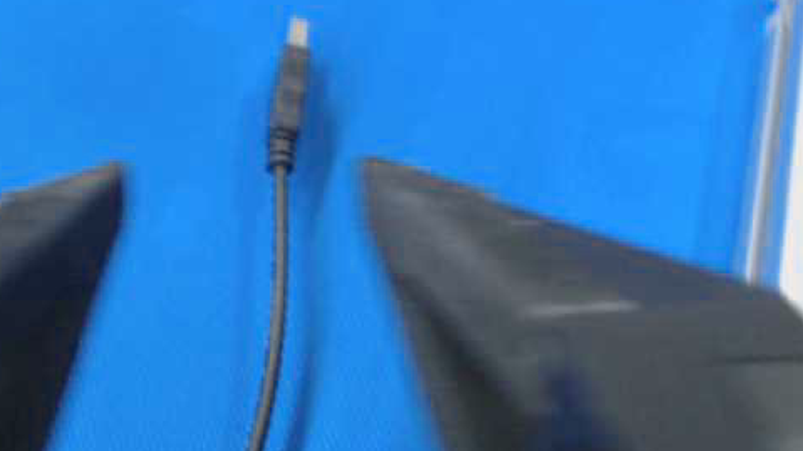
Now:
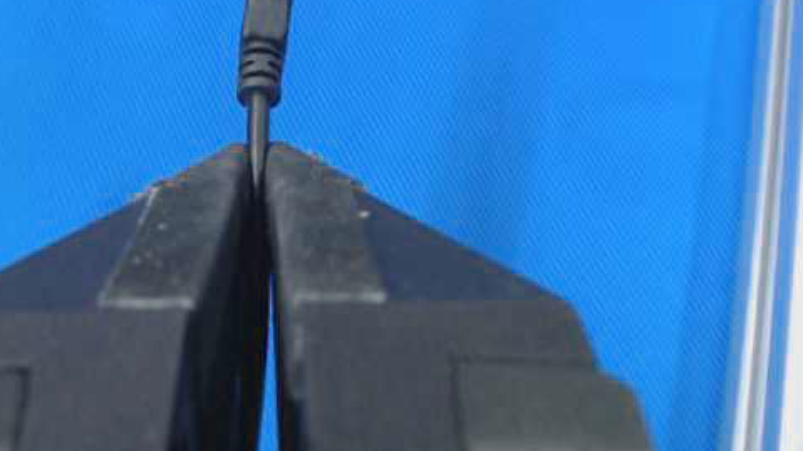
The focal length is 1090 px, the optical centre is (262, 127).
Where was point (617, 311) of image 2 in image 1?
hidden
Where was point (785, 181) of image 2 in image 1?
[778, 196]
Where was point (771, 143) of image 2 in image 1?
[767, 165]
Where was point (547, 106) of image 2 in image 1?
[568, 120]
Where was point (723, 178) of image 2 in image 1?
[723, 191]
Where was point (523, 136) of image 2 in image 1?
[546, 142]
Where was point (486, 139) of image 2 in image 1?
[513, 142]
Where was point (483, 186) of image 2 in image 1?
[509, 179]
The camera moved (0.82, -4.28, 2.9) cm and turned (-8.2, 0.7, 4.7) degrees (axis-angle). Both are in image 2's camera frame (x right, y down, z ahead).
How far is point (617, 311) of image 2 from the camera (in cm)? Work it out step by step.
Match in image 1: hidden, so can't triangulate
Depth by eye ≈ 22.2 cm
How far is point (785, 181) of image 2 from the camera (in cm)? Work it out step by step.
Match in image 1: (778, 196)
Lens distortion: small
Corrected for the turn = (778, 196) rotated by (8.2, -0.7, -4.7) degrees = (761, -2)
Parallax in y = -2 - 181 = -183 px
Pixels from centre = -2 - 127 = -129 px
Depth = (focal length · move down - pixels from centre · move ahead) / parallax = (1090 · (-4.28) - (-129) · 2.9) / (-183) = (-4665.2 - (-374.1)) / (-183) = -4291.1 / (-183) = 23.4 cm
